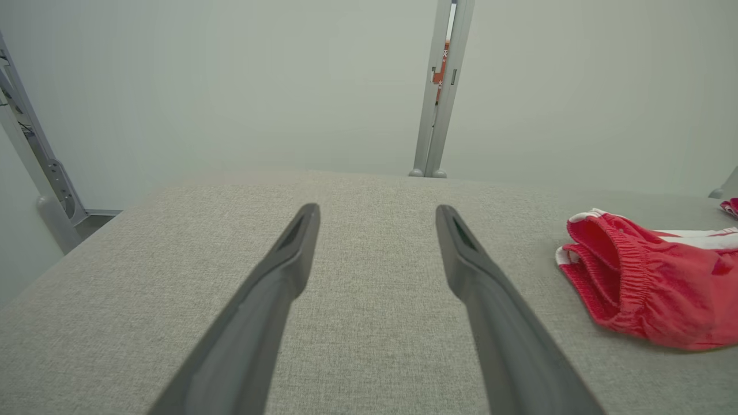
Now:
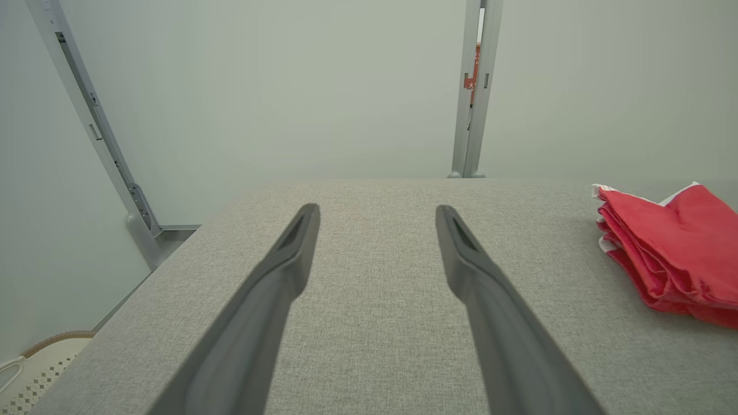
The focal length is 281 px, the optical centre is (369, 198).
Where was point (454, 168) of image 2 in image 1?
[416, 165]
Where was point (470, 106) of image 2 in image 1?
[436, 103]
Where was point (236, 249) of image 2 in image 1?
[149, 248]
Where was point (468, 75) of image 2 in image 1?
[435, 69]
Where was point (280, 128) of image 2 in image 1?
[230, 109]
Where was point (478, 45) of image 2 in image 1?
[447, 42]
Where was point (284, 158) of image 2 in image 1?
[234, 142]
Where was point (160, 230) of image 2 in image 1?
[86, 215]
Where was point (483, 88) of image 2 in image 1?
[450, 85]
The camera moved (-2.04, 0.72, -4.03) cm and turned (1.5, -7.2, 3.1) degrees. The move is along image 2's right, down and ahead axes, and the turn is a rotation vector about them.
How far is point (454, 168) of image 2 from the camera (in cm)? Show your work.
In image 1: (416, 165)
Lens distortion: small
Without the rotation = (416, 165) rotated by (-1.5, 7.2, -3.1) degrees = (451, 168)
Parallax in x = 451 − 454 = -3 px, too small to triangulate
Depth by eye ≈ 79.7 cm
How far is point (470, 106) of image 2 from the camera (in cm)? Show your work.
In image 1: (436, 103)
Lens distortion: small
Without the rotation = (436, 103) rotated by (-1.5, 7.2, -3.1) degrees = (469, 103)
Parallax in y = 103 − 106 = -3 px, too small to triangulate
Depth by eye ≈ 71.7 cm
